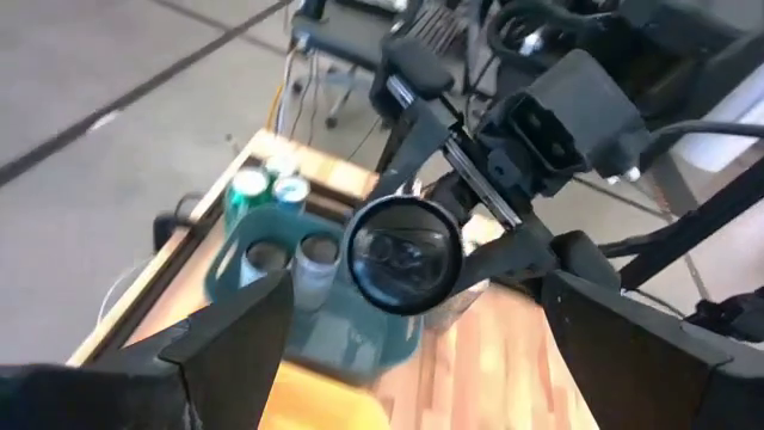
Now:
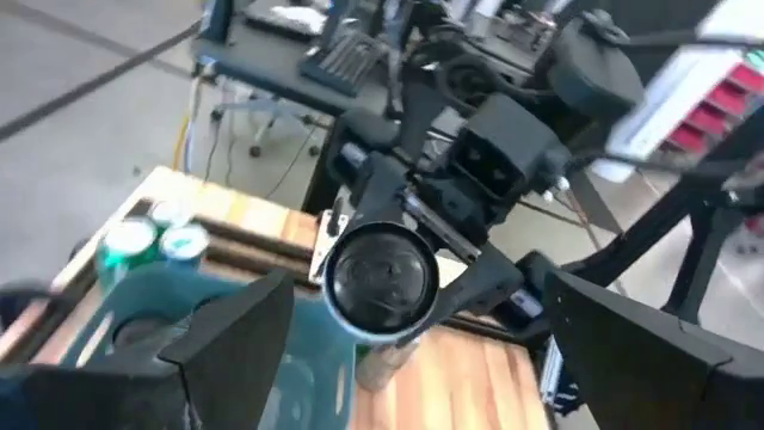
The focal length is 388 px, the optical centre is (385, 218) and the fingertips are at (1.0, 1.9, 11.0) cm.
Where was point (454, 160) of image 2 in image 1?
[510, 118]
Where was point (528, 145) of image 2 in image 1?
[599, 125]
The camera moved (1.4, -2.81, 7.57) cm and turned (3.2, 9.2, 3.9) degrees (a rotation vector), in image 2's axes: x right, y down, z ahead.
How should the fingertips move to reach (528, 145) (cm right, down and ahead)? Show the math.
Same point in image 1: (599, 125)
Lens distortion: too large to triangulate
Depth ~ 21.0 cm
Right of the camera = (x - centre x) * depth / focal length = (528 - 385) * 21.0 / 388 = 7.7 cm
Down from the camera = (y - centre y) * depth / focal length = (145 - 218) * 21.0 / 388 = -4.0 cm
Offset = (right, down, depth) - fingertips = (7.7, -4.0, 21.0) - (1.0, 1.9, 11.0) = (6.7, -5.9, 10.0) cm
Between the fingers? no
